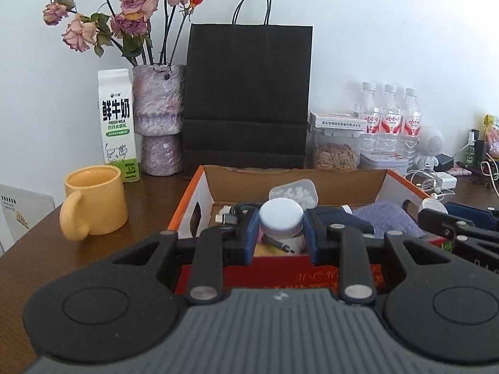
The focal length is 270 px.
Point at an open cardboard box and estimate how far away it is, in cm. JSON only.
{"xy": [247, 186], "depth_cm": 43.1}
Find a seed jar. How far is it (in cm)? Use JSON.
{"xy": [336, 151], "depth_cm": 55.4}
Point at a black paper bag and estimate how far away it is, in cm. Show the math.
Pixel: (247, 90)
Edges: (185, 79), (309, 86)
Span in pixels = √((309 − 185)² + (86 − 79)²) = 124 px
Real span ≈ 25.1 cm
Depth = focal length × real span ÷ span in pixels = 270 × 25.1 ÷ 124 = 54.7 cm
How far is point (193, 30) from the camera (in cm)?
48.3
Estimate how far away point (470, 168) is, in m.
0.658
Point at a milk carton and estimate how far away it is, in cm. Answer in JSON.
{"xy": [118, 123], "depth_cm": 45.5}
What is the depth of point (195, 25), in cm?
48.2
